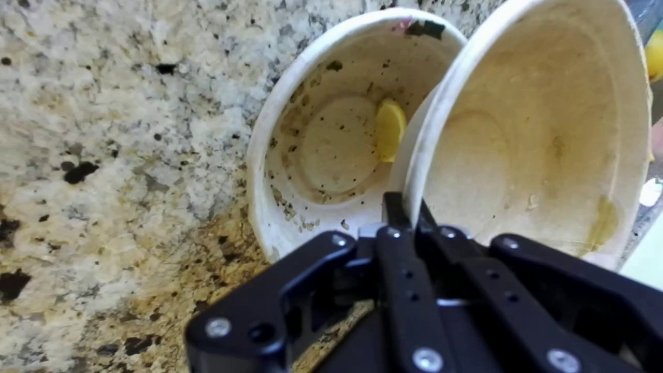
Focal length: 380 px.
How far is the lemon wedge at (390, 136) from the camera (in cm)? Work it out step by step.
Actual size ≈ 5.4 cm
Edge pixels: (390, 99), (390, 162)
Size in the image = 162 - 99 = 63 px
Distance from the camera = focal length · actual size / size in the image = 380 · 5.4 / 63 = 32.6 cm
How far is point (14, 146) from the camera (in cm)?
20.1
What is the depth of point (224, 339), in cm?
8.1
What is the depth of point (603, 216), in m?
0.228
